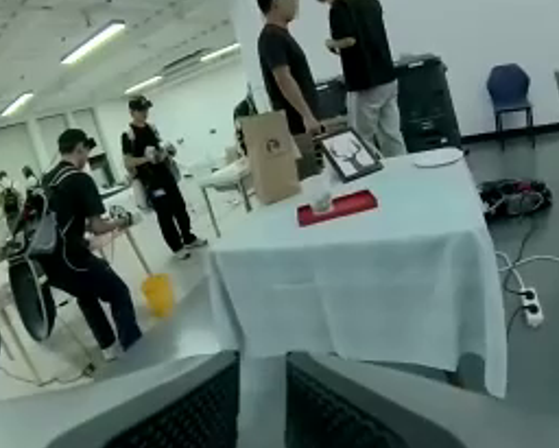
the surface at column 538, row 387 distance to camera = 31.8 in
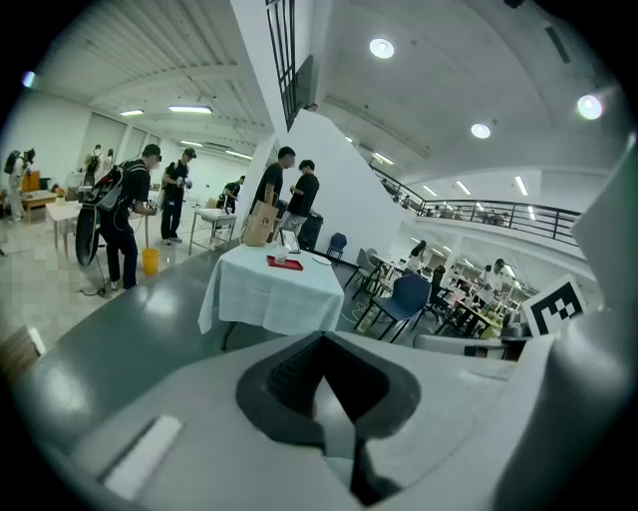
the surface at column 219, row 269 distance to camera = 23.4 in
